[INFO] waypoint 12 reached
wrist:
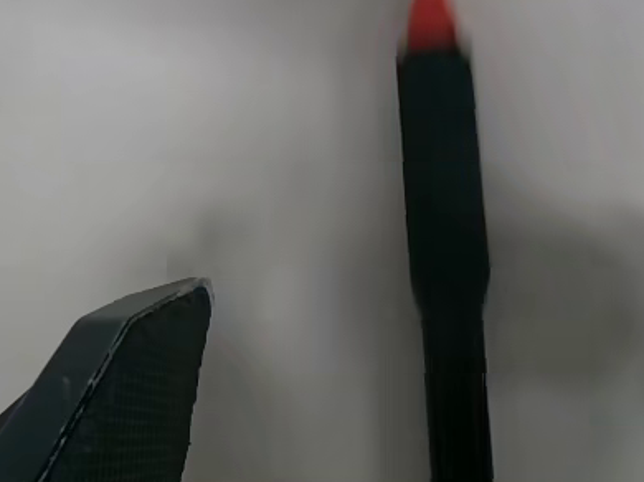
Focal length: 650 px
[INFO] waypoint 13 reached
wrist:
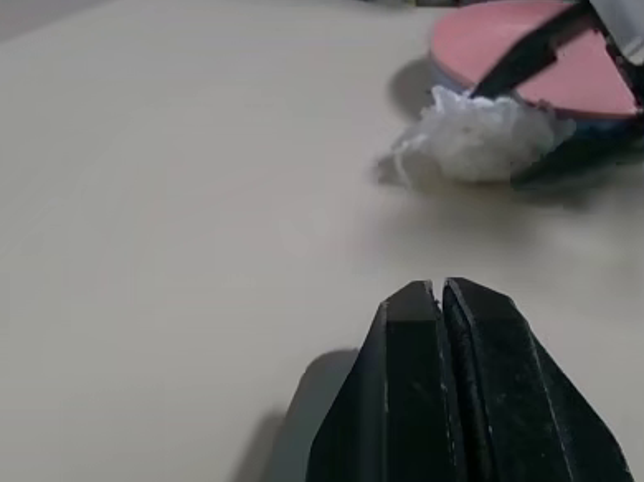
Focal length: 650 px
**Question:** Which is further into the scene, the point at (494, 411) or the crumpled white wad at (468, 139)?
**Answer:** the crumpled white wad at (468, 139)

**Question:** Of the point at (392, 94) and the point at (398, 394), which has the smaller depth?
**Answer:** the point at (398, 394)

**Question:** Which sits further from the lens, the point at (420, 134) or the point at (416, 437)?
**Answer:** the point at (420, 134)

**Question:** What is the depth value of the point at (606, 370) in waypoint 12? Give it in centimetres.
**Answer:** 10.0 centimetres

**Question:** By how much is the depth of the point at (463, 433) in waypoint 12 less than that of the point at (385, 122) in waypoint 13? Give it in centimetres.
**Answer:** 28.3 centimetres

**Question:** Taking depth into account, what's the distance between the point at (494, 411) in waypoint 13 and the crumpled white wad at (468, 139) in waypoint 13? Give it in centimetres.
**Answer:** 25.6 centimetres

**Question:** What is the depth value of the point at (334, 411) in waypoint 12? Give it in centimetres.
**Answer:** 10.6 centimetres

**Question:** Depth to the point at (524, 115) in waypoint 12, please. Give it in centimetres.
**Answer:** 11.0 centimetres

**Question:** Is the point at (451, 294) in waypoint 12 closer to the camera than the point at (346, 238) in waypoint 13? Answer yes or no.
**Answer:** yes

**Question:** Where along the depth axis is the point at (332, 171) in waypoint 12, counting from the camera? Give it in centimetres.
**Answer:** 11.3 centimetres

